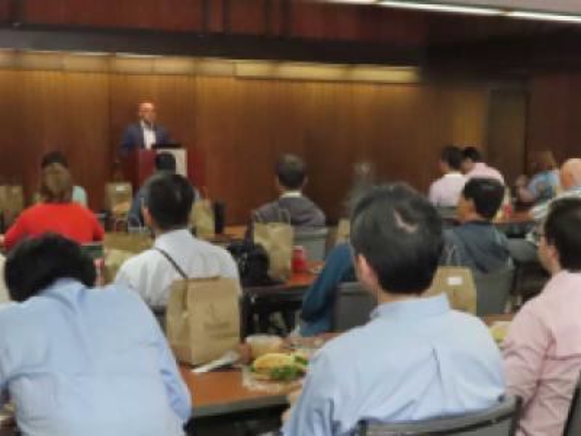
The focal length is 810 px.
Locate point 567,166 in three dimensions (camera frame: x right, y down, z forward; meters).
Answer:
(2.28, -0.43, 6.95)

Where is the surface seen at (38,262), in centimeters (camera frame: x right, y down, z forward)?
(-64, 11, 202)

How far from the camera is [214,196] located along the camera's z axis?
1146 cm

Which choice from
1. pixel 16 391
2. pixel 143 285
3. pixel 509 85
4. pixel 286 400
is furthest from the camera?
pixel 509 85

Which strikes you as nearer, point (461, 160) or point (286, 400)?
point (286, 400)

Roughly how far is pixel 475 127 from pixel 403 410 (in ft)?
41.2

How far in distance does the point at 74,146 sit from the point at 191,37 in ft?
6.72

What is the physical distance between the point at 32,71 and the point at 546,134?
286 inches

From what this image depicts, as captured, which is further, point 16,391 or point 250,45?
point 250,45

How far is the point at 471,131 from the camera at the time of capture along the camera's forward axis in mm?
13696

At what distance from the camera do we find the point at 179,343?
2735 mm

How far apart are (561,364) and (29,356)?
1.45 meters

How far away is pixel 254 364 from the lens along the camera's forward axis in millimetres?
2661

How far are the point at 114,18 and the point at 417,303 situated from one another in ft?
30.0

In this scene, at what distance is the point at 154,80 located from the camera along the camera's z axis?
10679 mm

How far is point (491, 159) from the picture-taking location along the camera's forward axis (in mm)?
14091

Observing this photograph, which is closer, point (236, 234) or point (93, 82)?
point (236, 234)

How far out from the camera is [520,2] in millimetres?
5314

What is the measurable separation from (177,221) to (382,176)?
9.82 metres

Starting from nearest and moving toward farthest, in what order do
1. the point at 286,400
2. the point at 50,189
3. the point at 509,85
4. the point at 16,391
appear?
the point at 16,391, the point at 286,400, the point at 50,189, the point at 509,85

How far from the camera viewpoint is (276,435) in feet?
6.68

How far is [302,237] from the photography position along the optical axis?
5163 millimetres

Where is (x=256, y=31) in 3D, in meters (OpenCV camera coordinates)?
(-0.47, -2.54, 11.07)
